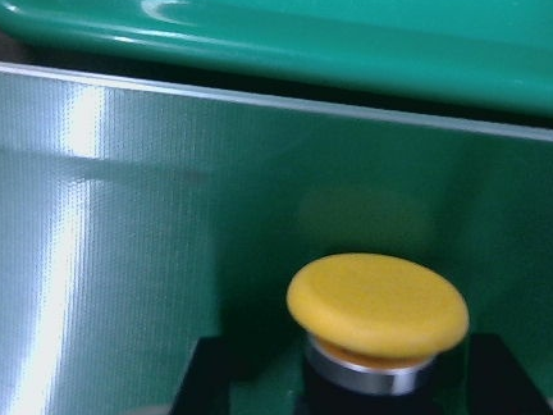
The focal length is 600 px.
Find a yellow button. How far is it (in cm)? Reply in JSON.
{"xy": [371, 304], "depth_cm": 12.8}
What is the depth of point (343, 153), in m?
0.144
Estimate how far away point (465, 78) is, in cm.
17.9
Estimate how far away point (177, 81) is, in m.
0.192
